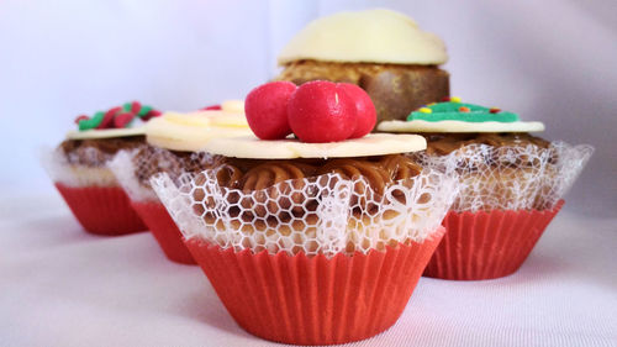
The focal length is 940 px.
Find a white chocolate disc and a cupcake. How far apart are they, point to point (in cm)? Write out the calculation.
White chocolate disc: pixel (315, 148), depth: about 24.5 cm
Cupcake: pixel (310, 217), depth: about 24.2 cm
Difference in the image plane: about 1.8 cm
Depth difference = 24.5 - 24.2 = 0.3 cm
Total distance = sqrt(difference in the image plane^2 + depth difference^2) = sqrt(1.8^2 + 0.3^2) = 1.8 cm
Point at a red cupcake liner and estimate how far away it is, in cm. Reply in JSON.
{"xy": [315, 289], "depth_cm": 24.7}
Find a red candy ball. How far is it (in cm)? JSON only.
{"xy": [321, 112], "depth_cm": 24.7}
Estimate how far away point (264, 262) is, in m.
0.25
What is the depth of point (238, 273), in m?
0.25
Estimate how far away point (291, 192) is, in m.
0.24
